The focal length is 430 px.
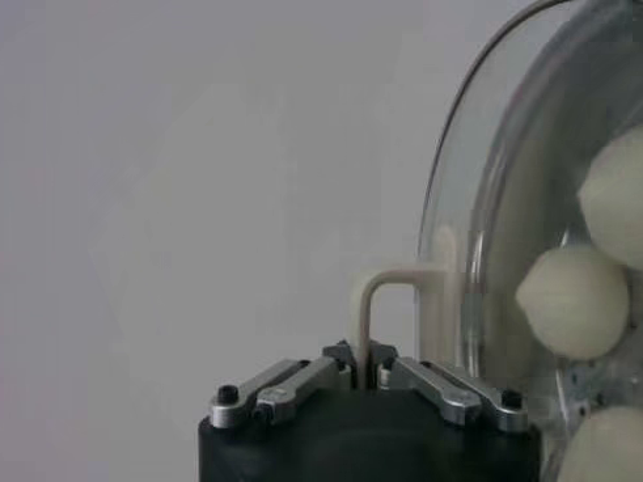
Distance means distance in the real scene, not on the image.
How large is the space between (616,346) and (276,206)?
38.5 cm

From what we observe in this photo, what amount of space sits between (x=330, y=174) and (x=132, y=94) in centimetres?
24.8

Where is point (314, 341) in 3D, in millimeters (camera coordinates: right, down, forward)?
(-8, 127, 548)

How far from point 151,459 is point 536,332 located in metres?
0.513

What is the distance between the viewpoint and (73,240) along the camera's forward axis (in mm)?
528

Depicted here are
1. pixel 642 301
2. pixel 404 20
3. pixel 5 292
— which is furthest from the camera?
pixel 5 292

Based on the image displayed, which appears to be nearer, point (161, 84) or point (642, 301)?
point (642, 301)

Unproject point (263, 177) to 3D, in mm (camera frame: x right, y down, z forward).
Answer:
(-71, -78, 537)

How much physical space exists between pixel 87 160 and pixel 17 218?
0.372 feet

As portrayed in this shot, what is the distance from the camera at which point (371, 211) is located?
53.4 centimetres

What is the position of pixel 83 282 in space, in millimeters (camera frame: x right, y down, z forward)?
(-291, 50, 537)

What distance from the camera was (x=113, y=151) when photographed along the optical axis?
1.688 ft

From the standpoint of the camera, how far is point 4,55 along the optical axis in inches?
19.91

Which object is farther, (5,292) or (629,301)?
(5,292)

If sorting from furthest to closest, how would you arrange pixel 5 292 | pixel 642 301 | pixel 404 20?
pixel 5 292, pixel 404 20, pixel 642 301

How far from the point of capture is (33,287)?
1.786 ft

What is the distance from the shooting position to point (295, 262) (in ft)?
1.781

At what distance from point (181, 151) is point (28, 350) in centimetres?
31.9

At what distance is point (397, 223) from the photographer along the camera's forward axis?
1.750ft

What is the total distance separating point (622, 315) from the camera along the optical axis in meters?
0.244

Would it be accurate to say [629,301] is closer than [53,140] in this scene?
Yes

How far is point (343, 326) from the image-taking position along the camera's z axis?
545mm

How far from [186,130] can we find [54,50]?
172mm
